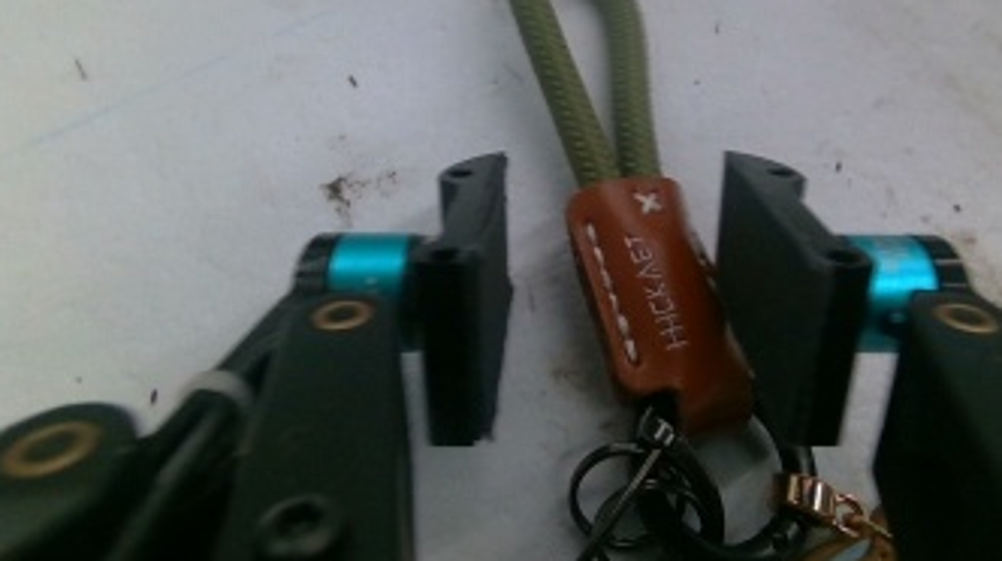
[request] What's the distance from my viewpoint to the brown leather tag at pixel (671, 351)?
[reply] Approximately 8.8 cm.
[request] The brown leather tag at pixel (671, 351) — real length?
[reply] Approximately 3.7 cm.
